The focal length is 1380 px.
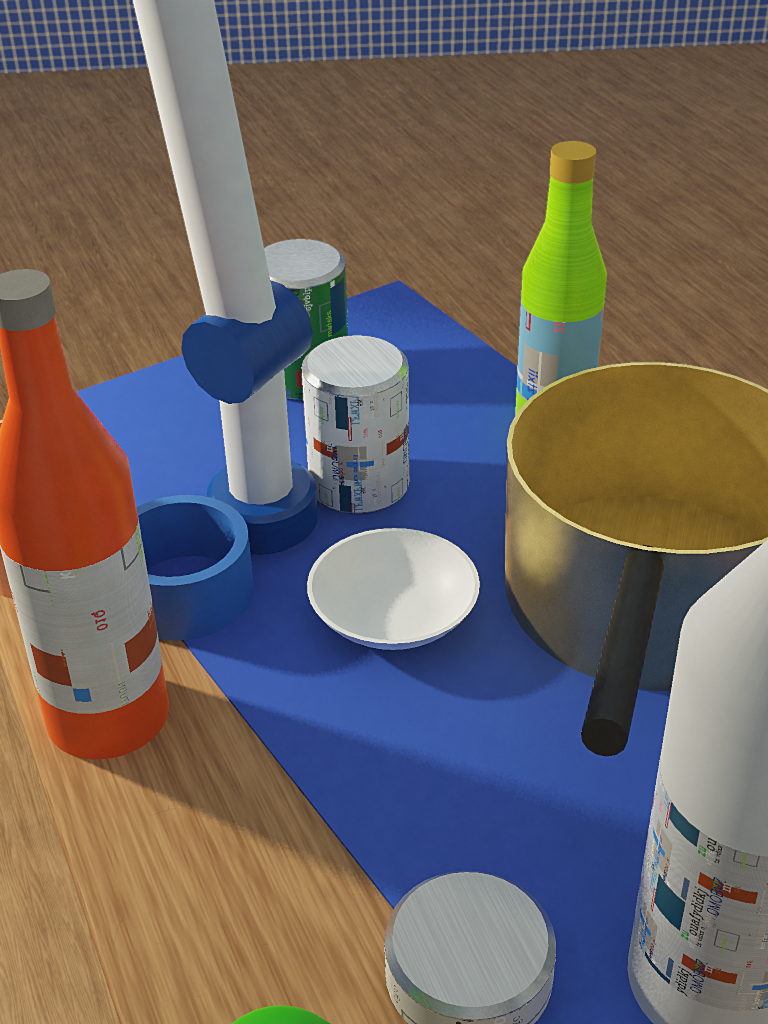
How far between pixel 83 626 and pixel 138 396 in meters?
0.398

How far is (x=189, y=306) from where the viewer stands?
2.828 m

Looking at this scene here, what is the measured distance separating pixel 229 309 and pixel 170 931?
14.63 inches

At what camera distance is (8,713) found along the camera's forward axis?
6.424 ft

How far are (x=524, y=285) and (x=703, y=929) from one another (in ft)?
1.678

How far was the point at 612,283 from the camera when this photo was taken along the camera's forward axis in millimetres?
2871

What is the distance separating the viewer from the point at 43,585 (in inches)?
29.19

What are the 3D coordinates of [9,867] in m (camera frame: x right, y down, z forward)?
(-0.474, 0.450, 1.752)

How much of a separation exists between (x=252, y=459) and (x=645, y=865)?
1.329ft

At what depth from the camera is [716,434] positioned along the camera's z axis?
0.954 metres

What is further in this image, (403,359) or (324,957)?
(403,359)

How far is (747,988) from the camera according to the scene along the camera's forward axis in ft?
2.079

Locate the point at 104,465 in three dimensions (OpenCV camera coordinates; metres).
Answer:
(-0.146, -0.024, 0.721)

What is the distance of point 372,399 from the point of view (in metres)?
0.935

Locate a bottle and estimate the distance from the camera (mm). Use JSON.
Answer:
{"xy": [73, 544], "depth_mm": 724}

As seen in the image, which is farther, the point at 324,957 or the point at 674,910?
the point at 324,957

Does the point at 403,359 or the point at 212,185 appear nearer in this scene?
the point at 212,185

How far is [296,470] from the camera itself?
3.231 ft
